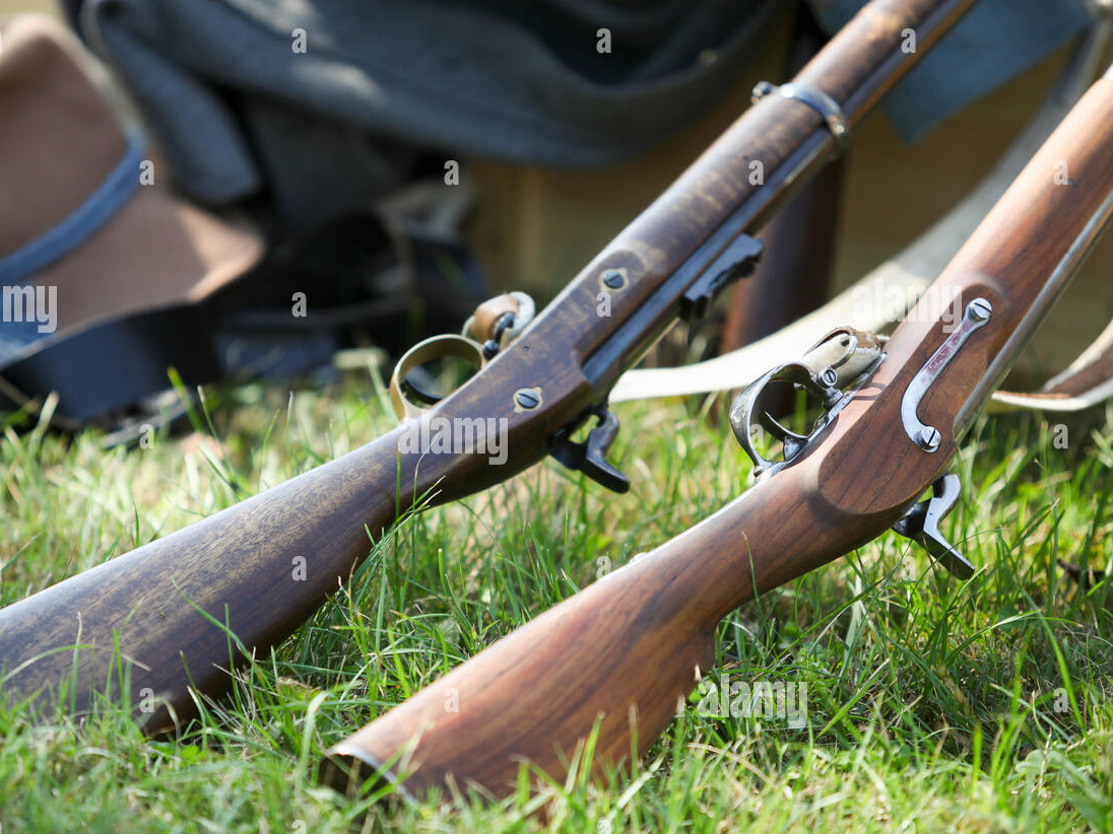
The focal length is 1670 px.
Of the point at x=823, y=502 and the metal barrel band near x=812, y=103, the shallower in depth is the point at x=823, y=502.
The segment joining the point at x=78, y=416 and the metal barrel band near x=812, y=103 has a length of five hundred nine millimetres.
Between the point at x=78, y=416 and the point at x=143, y=795, the object deeper in the scene is the point at x=78, y=416.
The distance from the camera to the point at x=855, y=45 is nine hundred ten millimetres.
As the crow flies, the point at x=855, y=45 to the point at x=823, y=502 is three hundred five millimetres.
